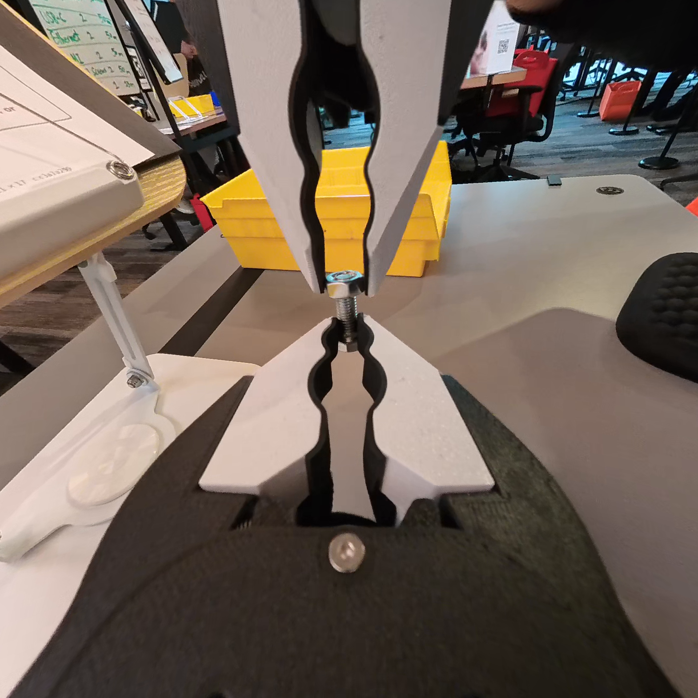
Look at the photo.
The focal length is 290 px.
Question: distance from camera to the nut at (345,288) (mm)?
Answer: 127 mm.

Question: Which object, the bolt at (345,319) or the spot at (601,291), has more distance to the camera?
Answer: The spot at (601,291).

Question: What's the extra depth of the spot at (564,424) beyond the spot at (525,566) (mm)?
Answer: 160 mm.

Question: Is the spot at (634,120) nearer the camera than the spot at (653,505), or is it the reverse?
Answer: The spot at (653,505).

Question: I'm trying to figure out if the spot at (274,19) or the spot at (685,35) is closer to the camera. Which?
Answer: The spot at (274,19).

